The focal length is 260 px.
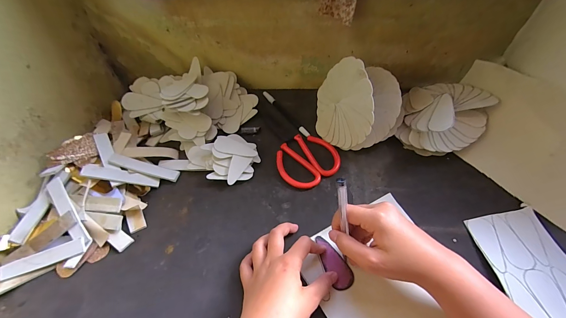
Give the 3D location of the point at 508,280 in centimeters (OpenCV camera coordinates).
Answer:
(26.3, 14.2, 30.0)

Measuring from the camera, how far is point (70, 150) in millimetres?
402

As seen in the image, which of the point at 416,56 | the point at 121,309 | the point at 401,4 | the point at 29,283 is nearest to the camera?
the point at 121,309

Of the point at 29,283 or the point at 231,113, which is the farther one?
the point at 231,113

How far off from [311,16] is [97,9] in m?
0.366

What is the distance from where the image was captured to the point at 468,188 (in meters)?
0.384

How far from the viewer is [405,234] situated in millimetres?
258

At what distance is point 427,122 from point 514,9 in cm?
21.3

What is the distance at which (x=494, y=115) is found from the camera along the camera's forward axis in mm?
404

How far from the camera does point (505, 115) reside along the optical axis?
0.390 meters

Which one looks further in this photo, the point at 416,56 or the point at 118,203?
the point at 416,56

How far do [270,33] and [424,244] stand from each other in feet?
1.296

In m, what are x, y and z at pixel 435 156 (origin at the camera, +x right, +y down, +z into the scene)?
(0.244, -0.003, 0.411)

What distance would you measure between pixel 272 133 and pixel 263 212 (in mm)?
153

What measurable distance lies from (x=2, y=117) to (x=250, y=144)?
0.335 m

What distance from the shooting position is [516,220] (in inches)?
13.61

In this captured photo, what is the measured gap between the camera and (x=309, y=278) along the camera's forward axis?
32.2cm

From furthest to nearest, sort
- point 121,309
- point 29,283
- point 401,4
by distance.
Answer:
1. point 401,4
2. point 29,283
3. point 121,309

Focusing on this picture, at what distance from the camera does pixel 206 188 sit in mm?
405

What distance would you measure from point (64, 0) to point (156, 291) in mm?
490

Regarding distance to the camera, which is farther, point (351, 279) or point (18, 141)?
point (18, 141)

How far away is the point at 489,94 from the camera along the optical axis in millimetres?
408

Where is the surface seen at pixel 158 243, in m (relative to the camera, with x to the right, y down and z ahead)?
(-0.171, 0.116, 0.353)
